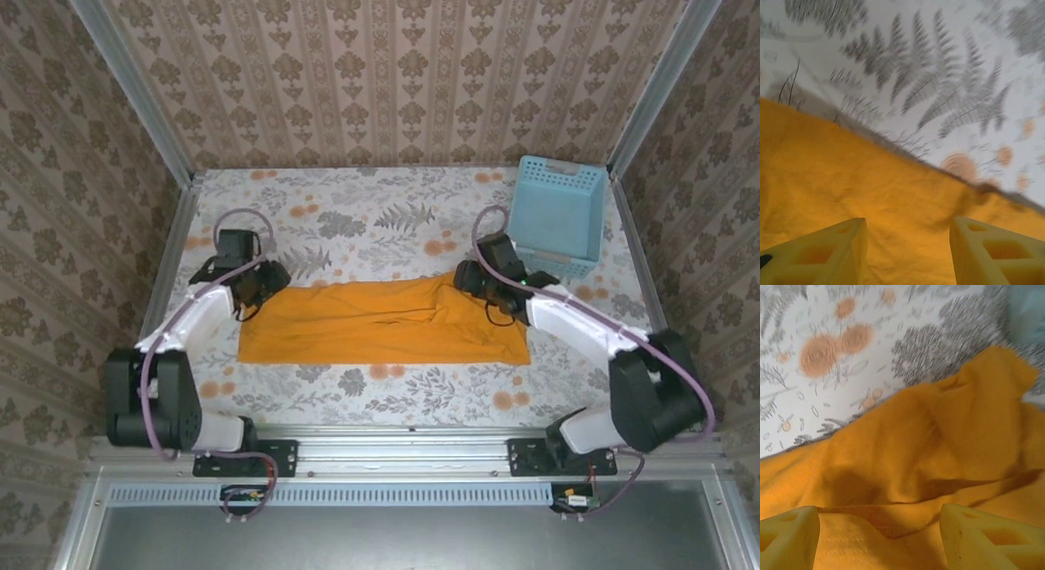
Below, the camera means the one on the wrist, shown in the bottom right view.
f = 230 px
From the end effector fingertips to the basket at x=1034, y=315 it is 142 mm.
